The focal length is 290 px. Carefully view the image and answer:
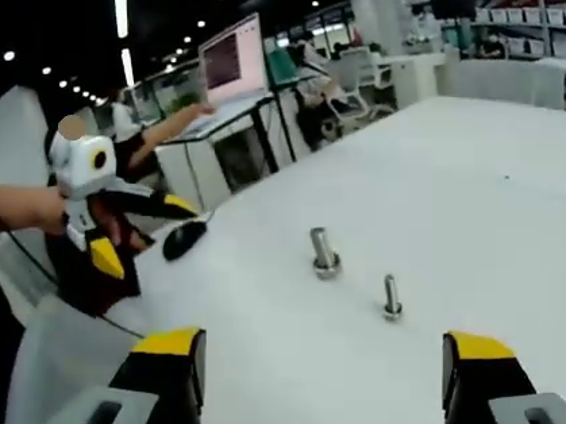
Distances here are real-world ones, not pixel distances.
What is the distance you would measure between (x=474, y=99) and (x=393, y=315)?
992 millimetres

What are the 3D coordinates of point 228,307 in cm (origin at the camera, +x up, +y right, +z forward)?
(-12.4, -7.2, 35.6)

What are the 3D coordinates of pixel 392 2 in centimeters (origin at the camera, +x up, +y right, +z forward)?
(315.8, 154.7, 321.1)

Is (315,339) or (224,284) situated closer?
(315,339)

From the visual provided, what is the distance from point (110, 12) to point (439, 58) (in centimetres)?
401.5

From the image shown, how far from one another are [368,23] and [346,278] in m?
4.594

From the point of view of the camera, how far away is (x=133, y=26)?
9.957 feet

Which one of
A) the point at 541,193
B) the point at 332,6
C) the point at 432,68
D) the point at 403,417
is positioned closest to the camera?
the point at 403,417

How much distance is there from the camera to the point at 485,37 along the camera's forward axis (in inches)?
102.79

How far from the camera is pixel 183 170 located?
1991 millimetres

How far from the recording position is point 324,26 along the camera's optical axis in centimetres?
410.0

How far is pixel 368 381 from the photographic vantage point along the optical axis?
214 mm

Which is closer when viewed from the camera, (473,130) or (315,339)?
(315,339)

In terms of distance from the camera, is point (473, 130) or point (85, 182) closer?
point (85, 182)

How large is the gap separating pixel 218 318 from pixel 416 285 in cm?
24.4

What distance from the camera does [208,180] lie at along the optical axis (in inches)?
79.73

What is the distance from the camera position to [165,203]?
0.351m

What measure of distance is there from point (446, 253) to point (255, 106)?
0.575 m

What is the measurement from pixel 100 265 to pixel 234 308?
177 mm

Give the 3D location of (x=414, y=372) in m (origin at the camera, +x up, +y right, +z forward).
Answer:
(-0.142, 0.111, 0.204)

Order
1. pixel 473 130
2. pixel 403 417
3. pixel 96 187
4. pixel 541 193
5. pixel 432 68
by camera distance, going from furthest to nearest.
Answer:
pixel 432 68
pixel 473 130
pixel 541 193
pixel 96 187
pixel 403 417

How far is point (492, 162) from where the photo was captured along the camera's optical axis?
1.448 feet

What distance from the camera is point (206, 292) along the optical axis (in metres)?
0.395
